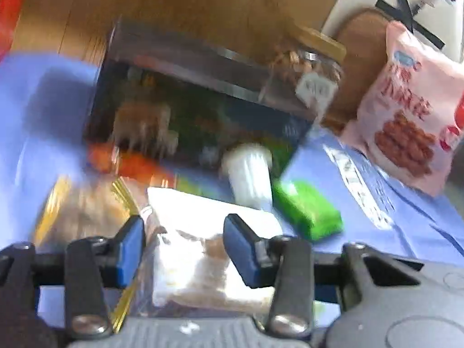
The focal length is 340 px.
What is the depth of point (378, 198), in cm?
39.5
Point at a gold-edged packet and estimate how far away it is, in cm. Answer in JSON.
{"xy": [76, 209], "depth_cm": 19.0}
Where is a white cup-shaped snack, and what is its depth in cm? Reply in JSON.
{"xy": [249, 173], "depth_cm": 27.4}
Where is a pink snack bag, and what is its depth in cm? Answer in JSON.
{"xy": [417, 109], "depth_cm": 43.4}
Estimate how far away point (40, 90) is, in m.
0.299
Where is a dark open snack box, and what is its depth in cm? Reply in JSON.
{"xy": [194, 109], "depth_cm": 26.9}
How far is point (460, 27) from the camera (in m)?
0.490
